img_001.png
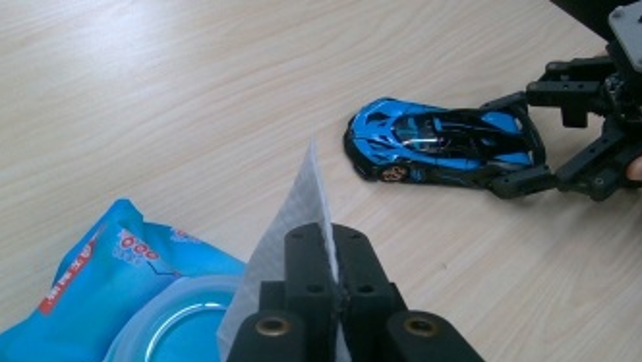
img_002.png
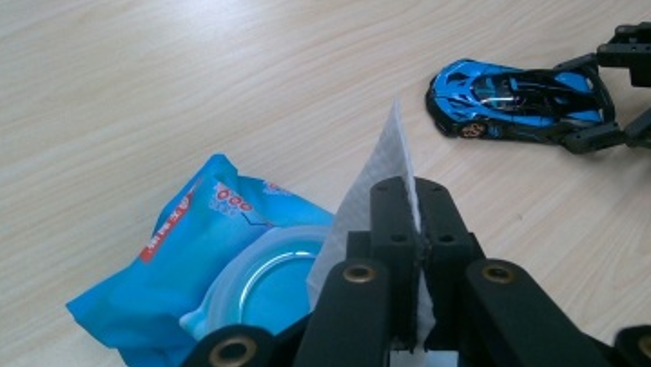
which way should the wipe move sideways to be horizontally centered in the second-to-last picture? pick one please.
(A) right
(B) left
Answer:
A
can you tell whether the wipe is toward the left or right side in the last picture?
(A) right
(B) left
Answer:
B
